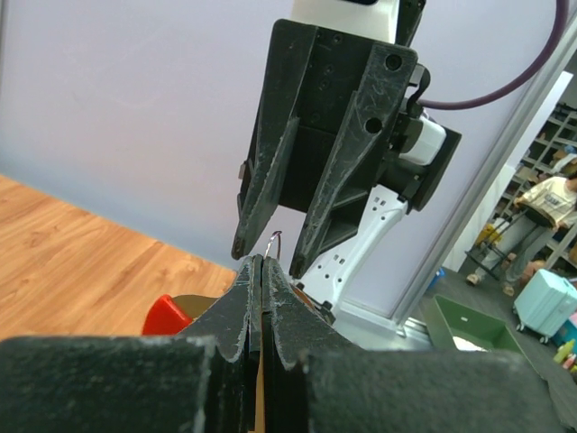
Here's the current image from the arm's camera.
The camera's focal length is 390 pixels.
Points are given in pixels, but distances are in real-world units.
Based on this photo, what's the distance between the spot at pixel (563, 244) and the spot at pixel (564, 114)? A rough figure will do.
185 centimeters
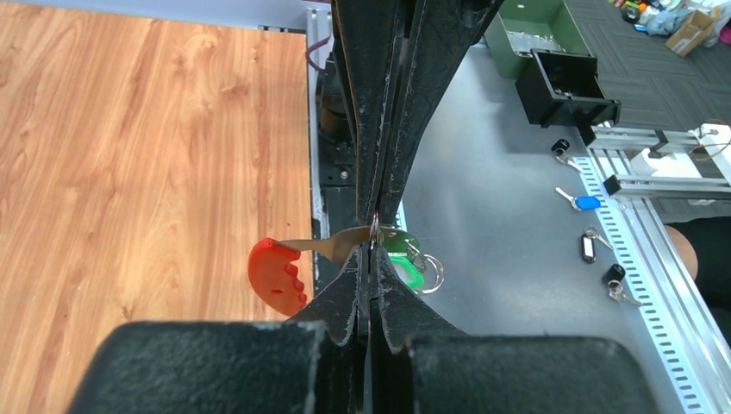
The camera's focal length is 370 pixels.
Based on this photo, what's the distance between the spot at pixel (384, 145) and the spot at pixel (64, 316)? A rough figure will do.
45 centimeters
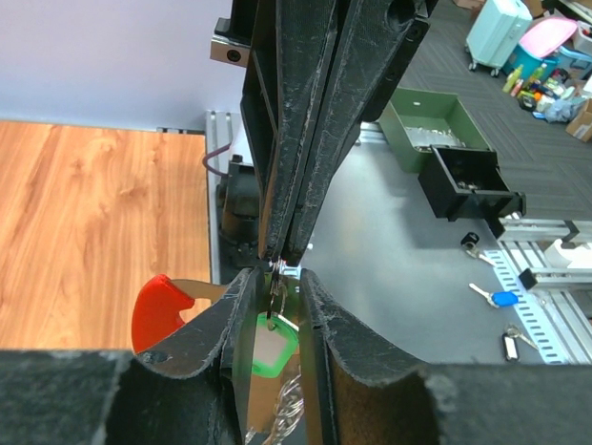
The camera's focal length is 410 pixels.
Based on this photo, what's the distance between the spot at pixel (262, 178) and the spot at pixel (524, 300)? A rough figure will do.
65 centimeters
